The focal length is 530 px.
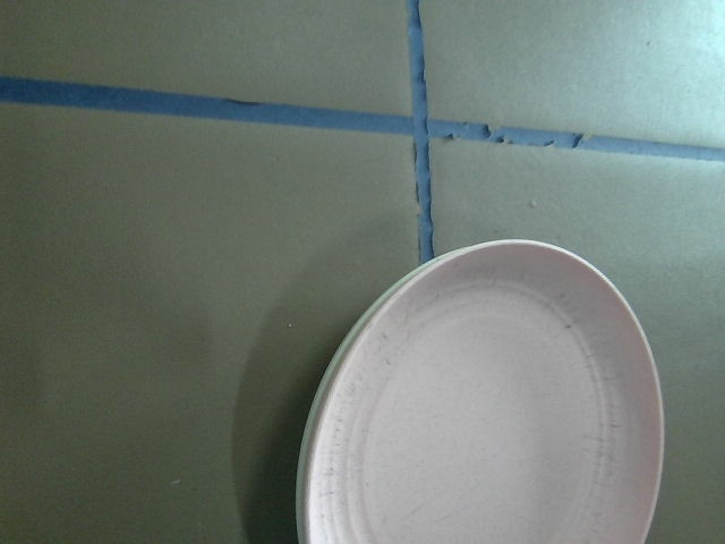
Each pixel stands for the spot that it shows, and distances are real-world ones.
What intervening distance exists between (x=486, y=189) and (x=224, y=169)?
0.500 feet

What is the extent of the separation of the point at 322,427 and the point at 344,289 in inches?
2.88

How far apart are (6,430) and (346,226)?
16.9 centimetres

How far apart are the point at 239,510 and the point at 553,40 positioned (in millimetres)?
329

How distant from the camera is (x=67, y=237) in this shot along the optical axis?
0.215 m

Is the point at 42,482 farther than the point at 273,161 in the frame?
No

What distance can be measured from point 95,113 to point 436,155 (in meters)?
0.171

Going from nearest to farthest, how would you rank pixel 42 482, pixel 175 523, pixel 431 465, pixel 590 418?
pixel 42 482 < pixel 175 523 < pixel 431 465 < pixel 590 418

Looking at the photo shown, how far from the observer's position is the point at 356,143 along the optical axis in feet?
0.897

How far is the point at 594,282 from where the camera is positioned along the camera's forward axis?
289 mm

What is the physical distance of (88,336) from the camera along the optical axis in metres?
0.217

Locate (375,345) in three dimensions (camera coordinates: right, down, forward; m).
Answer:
(0.006, 0.033, 0.246)

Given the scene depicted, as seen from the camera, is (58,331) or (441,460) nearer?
(58,331)

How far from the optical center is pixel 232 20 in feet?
0.806

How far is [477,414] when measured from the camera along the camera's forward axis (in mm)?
284

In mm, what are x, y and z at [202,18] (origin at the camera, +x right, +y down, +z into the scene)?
(-73, -117, 240)

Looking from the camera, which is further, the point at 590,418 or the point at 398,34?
the point at 590,418

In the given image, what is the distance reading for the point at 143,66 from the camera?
8.99 inches

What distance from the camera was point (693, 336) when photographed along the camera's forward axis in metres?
0.397

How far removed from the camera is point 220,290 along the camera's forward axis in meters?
0.241

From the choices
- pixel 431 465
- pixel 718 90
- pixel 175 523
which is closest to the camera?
pixel 175 523

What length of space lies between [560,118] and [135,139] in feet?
0.838

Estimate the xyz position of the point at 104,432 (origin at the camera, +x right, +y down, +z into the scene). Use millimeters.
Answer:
(-107, 66, 219)
